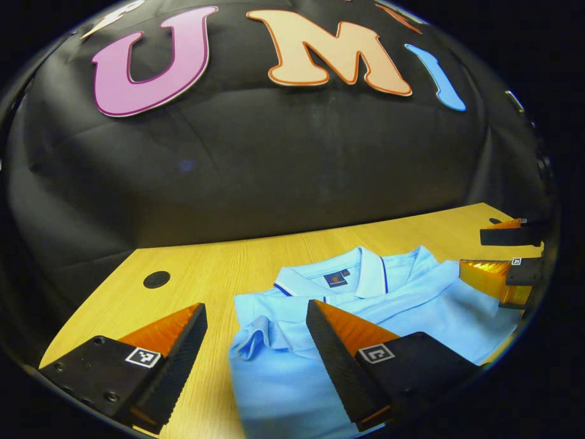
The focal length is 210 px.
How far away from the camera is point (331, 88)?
1.023 feet

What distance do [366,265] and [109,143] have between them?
529 mm

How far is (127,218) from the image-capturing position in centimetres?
33.3

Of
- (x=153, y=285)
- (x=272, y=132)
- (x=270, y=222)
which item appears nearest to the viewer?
(x=153, y=285)

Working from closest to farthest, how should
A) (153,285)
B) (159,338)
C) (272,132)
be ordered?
(159,338), (153,285), (272,132)

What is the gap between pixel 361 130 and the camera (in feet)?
1.172

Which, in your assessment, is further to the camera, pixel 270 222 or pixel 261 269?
pixel 270 222

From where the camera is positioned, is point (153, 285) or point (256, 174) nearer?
point (153, 285)

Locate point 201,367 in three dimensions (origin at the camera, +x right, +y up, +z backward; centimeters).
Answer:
(-8.2, -17.1, -13.8)

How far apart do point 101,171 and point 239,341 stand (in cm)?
44.0

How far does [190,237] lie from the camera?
390 mm

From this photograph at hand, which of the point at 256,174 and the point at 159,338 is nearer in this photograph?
the point at 159,338

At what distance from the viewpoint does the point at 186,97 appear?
10.48 inches

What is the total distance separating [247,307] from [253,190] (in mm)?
237

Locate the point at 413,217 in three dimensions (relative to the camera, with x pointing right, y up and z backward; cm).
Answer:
(32.3, 0.8, -47.3)

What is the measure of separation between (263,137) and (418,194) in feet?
1.341

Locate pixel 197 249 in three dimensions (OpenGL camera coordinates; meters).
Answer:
(-0.194, -0.070, -0.383)

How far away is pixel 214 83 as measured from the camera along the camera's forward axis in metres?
0.267

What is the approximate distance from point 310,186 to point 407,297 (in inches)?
10.95

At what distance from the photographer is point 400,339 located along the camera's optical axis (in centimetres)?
7.5

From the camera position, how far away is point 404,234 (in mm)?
393

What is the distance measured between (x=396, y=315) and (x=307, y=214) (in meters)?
0.281

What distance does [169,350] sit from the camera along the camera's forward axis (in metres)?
0.065
